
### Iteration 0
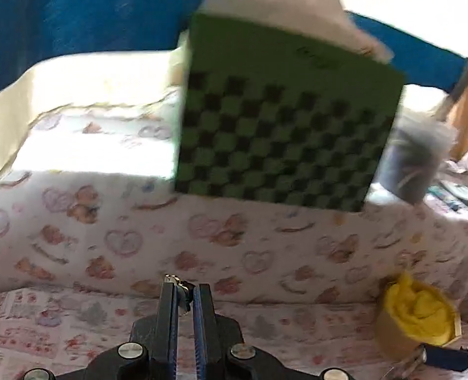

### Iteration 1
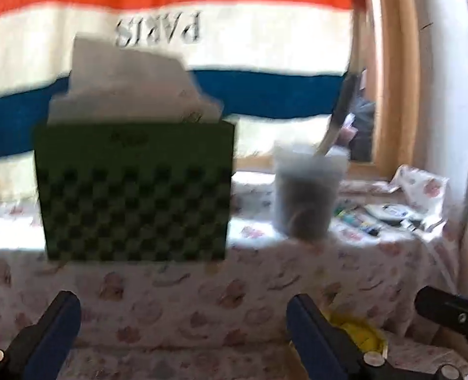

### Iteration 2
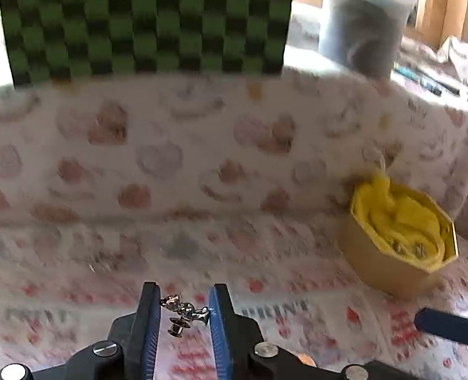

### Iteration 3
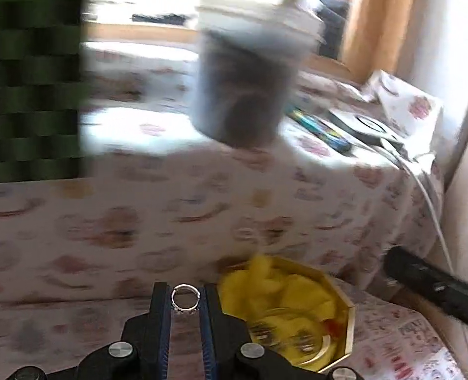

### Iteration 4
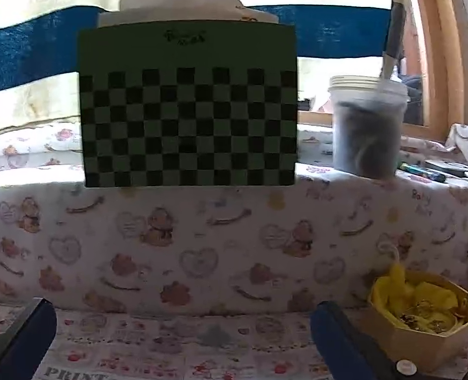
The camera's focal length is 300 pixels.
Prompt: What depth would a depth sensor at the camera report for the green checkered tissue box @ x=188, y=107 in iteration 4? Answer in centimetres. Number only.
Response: 22

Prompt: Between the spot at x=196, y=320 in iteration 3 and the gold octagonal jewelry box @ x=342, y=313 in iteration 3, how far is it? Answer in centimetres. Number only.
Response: 13

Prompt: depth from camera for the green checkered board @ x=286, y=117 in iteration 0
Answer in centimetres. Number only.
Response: 20

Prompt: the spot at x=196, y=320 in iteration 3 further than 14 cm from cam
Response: yes

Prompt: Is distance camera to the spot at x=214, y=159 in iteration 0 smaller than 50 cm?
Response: yes

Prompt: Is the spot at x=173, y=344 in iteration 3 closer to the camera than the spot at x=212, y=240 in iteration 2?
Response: yes

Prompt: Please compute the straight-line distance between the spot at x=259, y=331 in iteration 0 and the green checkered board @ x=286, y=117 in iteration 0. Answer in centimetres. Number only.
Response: 21

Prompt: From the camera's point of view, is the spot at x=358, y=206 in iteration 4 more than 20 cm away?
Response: yes

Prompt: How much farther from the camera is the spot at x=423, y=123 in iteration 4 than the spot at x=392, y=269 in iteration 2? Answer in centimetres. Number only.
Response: 24

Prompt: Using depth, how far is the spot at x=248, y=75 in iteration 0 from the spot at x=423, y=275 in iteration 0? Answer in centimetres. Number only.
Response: 37

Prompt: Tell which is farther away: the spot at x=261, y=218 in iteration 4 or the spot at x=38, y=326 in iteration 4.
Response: spot at x=261, y=218 in iteration 4

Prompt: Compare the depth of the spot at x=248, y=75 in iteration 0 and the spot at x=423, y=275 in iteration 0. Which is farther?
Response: spot at x=423, y=275 in iteration 0

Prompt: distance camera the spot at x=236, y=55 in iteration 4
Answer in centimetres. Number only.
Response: 21

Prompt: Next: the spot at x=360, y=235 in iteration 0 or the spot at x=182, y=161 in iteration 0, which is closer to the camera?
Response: spot at x=182, y=161 in iteration 0

